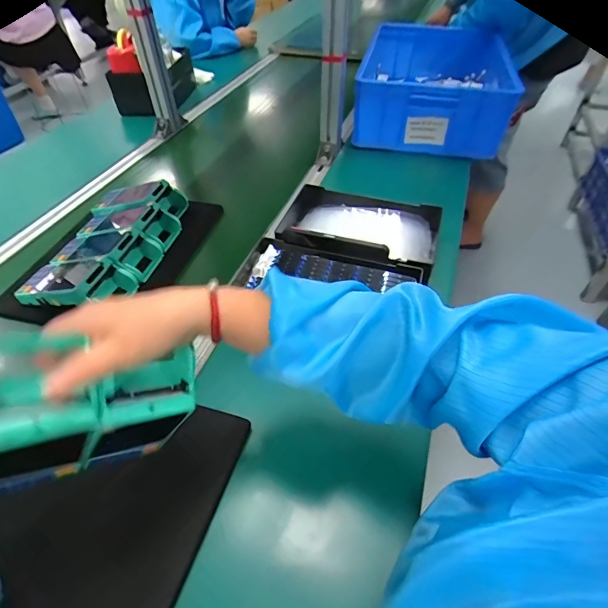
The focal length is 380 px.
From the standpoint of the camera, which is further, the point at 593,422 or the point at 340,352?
the point at 340,352

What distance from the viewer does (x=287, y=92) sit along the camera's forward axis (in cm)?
219.9

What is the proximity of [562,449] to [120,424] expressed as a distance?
29.5 centimetres

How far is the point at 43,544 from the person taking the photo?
38.8cm

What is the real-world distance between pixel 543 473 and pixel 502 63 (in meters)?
0.970

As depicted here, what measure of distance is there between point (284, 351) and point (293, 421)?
203 mm

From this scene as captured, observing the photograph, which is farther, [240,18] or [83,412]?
[240,18]

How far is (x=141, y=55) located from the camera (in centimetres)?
88.7

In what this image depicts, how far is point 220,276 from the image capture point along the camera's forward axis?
0.817 metres

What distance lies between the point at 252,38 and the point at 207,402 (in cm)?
151.5

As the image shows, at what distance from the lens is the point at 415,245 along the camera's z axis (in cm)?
65.8

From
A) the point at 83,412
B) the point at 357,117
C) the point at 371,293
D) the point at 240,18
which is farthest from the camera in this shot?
the point at 240,18

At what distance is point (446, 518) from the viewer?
267 millimetres

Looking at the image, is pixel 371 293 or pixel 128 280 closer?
pixel 371 293

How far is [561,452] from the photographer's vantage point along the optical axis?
0.654 feet

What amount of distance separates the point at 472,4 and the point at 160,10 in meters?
0.989

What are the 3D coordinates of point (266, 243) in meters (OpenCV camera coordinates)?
(-0.060, -0.097, 0.616)

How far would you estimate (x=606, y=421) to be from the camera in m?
0.187

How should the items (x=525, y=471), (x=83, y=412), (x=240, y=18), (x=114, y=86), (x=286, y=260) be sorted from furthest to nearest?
(x=240, y=18) → (x=114, y=86) → (x=286, y=260) → (x=83, y=412) → (x=525, y=471)

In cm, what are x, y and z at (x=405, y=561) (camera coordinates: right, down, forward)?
(7.4, 18.7, 27.9)

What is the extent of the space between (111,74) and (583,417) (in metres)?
1.226

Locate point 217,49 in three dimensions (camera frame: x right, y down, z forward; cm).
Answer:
(-31.3, -91.8, 138.2)

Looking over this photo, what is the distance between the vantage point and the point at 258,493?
45.6 centimetres
